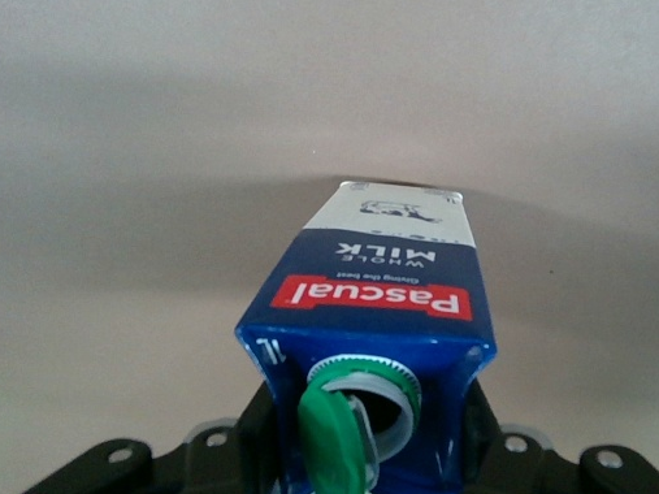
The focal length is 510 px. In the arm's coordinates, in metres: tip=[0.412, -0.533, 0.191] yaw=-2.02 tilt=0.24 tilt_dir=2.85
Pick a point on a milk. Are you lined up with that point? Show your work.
Milk: pixel (374, 334)
Where the gripper would land: (374, 414)
Offset right in the picture ≈ 0.003 m
Offset up in the picture ≈ 0.045 m
Picture right, in the arm's axes = (cos(yaw), sin(yaw)) = (cos(-2.02), sin(-2.02)) = (-0.434, -0.901)
Picture up, in the arm's axes = (-sin(yaw), cos(yaw)) = (0.901, -0.434)
Move = offset right × picture right + offset up × picture up = 0.003 × (-0.434, -0.901) + 0.045 × (0.901, -0.434) = (0.039, -0.022) m
Goal = tip + move = (0.412, -0.533) + (0.039, -0.022) = (0.451, -0.555) m
Distance to move = √(0.039² + (-0.022)²) = 0.045 m
Lined up (within 0.02 m)? 0.045 ≥ 0.02, so no
